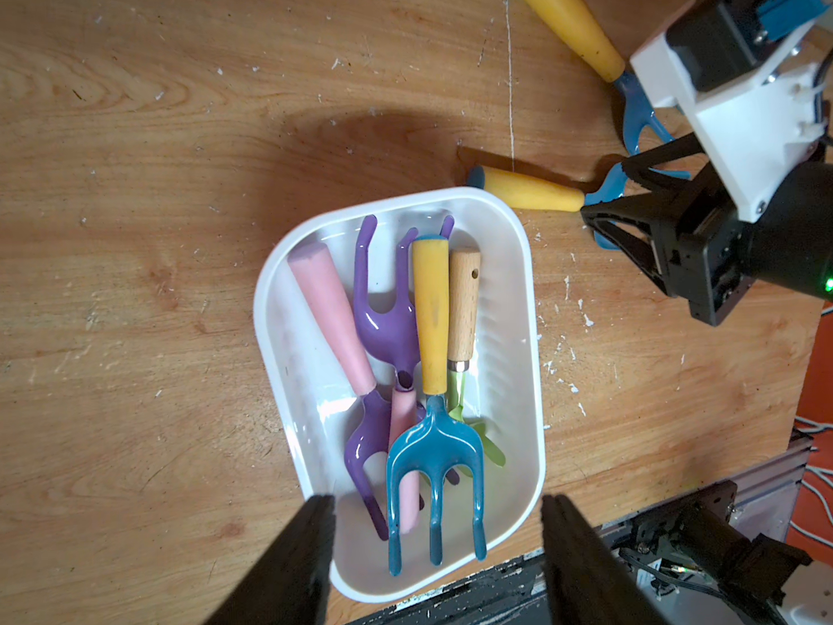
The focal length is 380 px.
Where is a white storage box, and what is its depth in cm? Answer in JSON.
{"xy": [312, 389], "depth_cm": 26.8}
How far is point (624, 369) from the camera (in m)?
0.40
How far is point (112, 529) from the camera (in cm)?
23.9
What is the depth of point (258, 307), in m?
0.18
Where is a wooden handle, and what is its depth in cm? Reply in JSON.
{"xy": [462, 258], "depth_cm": 26.9}
